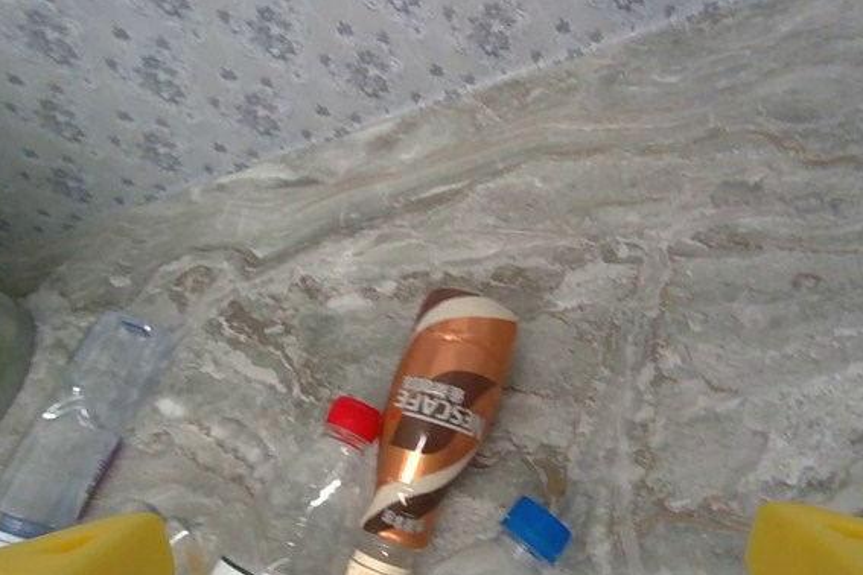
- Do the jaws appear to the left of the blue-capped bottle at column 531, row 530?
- yes
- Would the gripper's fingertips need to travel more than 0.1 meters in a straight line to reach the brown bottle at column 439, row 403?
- yes
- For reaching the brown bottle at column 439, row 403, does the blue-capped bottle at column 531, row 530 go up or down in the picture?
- up
